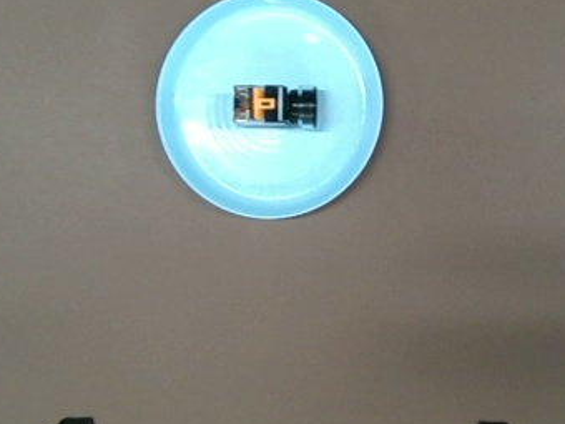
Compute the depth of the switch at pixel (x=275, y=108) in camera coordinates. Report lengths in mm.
roughly 508 mm
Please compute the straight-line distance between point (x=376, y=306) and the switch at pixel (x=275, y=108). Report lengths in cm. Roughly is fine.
roughly 19 cm
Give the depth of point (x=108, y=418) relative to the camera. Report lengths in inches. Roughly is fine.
roughly 22 in
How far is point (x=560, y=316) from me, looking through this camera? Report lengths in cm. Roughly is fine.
roughly 53 cm
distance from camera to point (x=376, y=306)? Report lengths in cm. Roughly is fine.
roughly 54 cm
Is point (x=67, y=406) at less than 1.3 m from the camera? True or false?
true
